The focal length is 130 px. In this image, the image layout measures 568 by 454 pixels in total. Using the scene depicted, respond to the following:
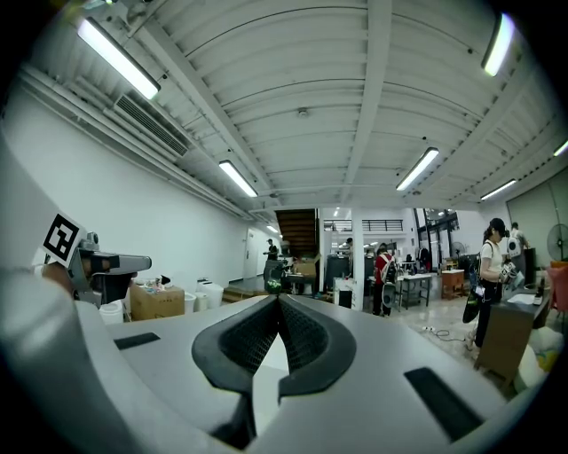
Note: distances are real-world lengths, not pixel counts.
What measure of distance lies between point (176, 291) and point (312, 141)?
2.892 meters

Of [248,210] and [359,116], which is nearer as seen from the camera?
[359,116]

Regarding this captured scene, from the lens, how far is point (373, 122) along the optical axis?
108.3 cm

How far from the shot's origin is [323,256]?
3304 mm

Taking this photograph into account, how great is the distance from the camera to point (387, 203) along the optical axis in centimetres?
307.2

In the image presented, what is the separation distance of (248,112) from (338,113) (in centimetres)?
106.4

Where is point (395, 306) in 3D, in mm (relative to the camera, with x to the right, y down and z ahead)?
(2765, 1899, 2464)

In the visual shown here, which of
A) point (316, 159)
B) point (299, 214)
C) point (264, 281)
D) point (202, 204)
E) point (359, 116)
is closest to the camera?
point (359, 116)

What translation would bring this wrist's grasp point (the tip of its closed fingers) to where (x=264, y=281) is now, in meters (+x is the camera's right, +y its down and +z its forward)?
(-0.475, 1.350, 3.353)

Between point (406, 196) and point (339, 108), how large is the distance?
128.17 inches

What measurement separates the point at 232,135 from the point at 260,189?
5.652 feet

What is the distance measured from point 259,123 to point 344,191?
2.212 metres

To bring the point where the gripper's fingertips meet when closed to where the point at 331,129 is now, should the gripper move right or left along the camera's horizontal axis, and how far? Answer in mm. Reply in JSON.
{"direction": "right", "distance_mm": 648}

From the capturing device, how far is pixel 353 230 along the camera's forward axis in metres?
3.112

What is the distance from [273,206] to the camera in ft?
12.418

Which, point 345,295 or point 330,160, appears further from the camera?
point 345,295

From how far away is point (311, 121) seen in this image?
139.0cm

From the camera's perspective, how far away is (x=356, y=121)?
1292 mm

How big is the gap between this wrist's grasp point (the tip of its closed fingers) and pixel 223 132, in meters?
1.914

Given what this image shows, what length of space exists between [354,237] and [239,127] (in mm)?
3211

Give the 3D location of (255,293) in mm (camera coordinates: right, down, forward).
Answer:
(-726, 1696, 3293)

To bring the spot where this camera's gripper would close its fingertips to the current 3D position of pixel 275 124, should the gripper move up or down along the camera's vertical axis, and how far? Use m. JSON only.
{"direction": "up", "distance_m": 1.396}

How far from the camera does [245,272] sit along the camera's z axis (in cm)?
473.1

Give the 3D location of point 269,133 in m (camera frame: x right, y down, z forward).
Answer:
(-0.186, -1.319, 1.617)

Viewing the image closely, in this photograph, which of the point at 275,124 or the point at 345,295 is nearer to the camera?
the point at 275,124

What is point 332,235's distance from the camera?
4204mm

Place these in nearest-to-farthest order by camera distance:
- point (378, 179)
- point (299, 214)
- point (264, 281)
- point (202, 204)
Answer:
point (378, 179), point (202, 204), point (264, 281), point (299, 214)
